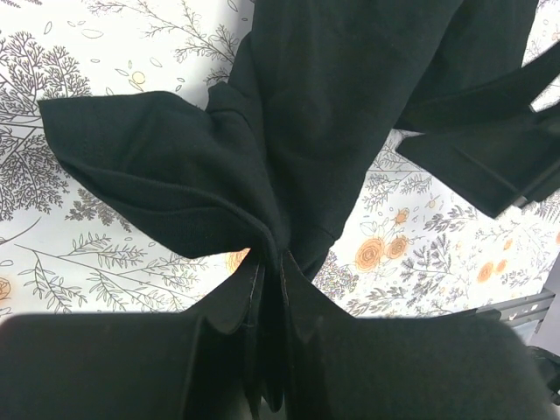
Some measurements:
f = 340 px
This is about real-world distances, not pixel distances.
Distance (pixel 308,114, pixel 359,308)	26.2 centimetres
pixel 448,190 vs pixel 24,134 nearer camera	Pixel 24,134
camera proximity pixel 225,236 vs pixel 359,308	Pixel 225,236
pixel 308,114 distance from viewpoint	20.7 centimetres
